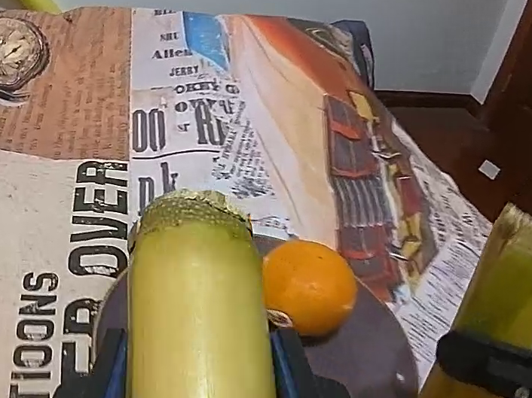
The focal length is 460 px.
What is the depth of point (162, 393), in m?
0.094
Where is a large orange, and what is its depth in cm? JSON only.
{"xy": [309, 283], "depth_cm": 26.1}
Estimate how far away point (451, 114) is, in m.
1.908
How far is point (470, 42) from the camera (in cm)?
172.0
